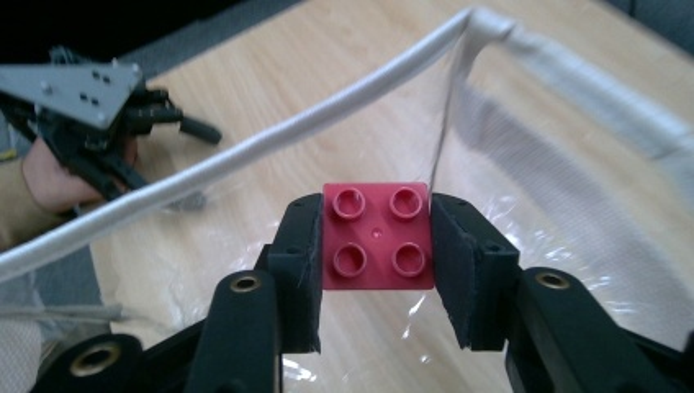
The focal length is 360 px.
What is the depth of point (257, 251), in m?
0.32
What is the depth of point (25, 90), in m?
0.23
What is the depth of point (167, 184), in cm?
10.9
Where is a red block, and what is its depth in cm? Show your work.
Location: (377, 228)
Endpoints: (378, 184), (378, 289)
Apparent size = 289 - 184 = 105 px
True size: about 3.3 cm
Depth = focal length * true size / apparent size = 360 * 3.3 / 105 = 11.3 cm
